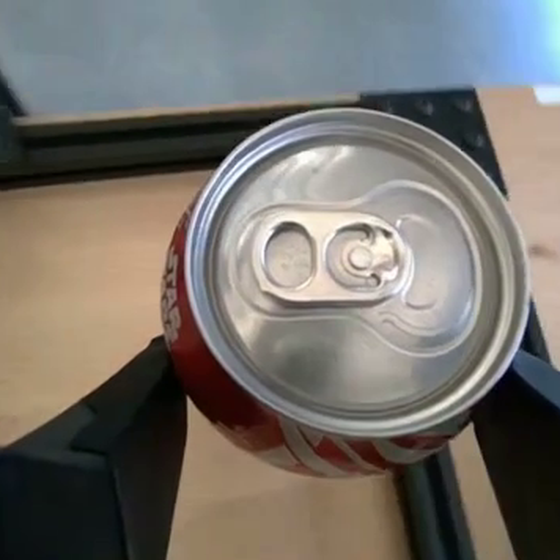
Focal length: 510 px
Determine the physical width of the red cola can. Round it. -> around 2 inches
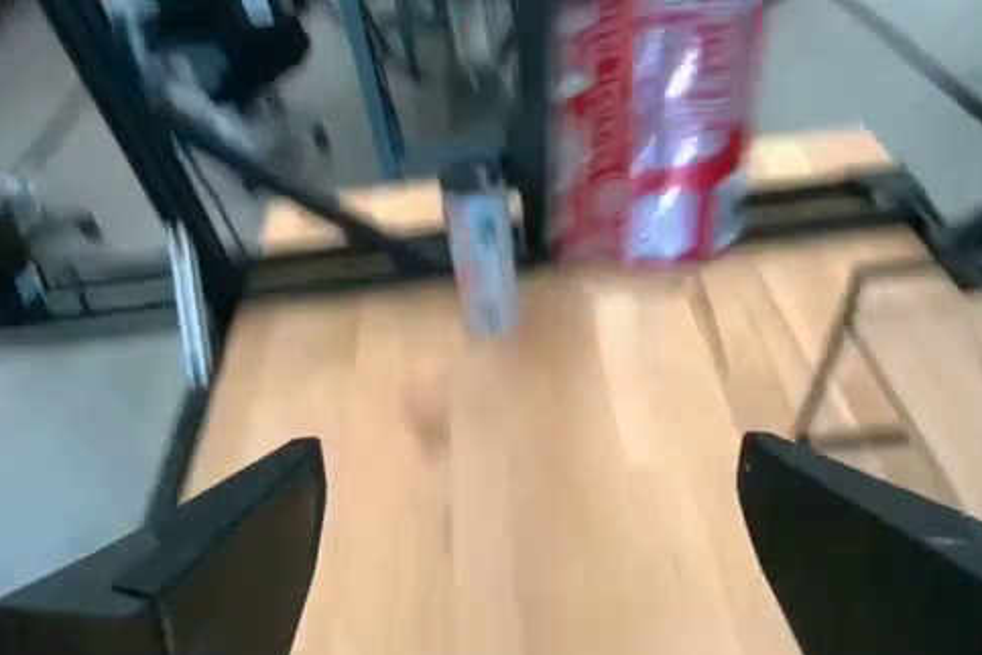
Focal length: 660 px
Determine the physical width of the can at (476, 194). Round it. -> around 2 inches
